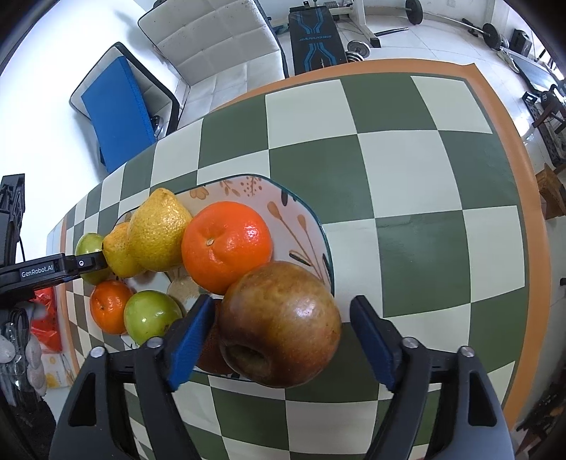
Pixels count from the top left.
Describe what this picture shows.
A black gripper reaches over a plate piled with fruit on a checkered table, with a chair and some exercise equipment in the background.
What's the depth of the point at 247,124 in this frame (mm)? Leave out the unit.
195
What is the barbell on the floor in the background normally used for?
It is normally used for lifting weights as exercise.
Work out how far the green apple at 150,316 is from the camera's viewpoint. Measure in mm. Leave out the unit.
143
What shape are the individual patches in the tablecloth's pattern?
They are roughly square.
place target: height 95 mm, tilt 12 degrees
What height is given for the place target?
The height given for the place target is 95 mm.
Work out how far the green apple at 150,316 is from the brown apple at 279,323. Measure in mm. Leave out the unit.
123
